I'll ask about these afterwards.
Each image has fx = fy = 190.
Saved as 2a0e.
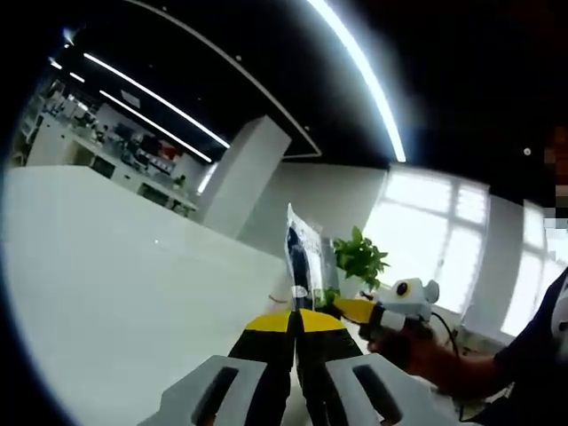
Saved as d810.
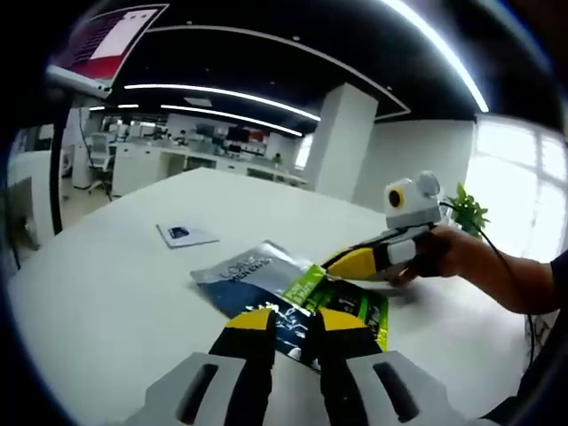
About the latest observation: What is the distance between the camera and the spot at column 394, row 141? about 10.0 feet
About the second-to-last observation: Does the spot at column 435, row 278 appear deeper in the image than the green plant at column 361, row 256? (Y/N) Y
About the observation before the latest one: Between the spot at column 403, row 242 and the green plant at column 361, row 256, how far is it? about 5.4 feet
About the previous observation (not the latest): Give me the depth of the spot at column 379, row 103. about 5.0 feet
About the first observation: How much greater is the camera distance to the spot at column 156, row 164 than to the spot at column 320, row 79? about 6.6 feet
